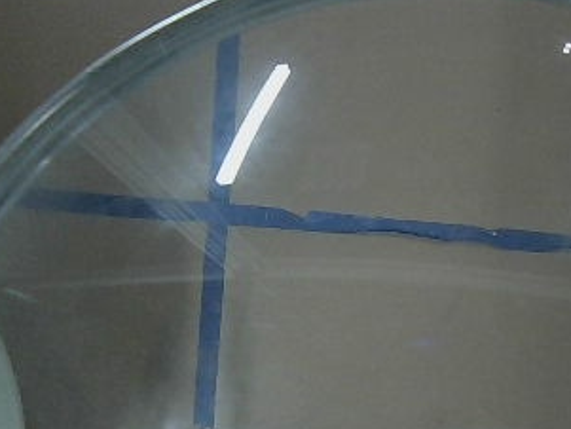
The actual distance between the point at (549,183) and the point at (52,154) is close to 27 cm.
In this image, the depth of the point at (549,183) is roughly 40 cm.
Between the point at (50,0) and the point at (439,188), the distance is 19 cm.
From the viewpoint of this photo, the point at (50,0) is 42 cm away.
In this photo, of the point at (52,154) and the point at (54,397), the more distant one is the point at (54,397).
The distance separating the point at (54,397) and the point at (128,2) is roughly 18 cm.
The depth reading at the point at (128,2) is 41 cm.
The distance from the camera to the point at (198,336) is 43 cm.
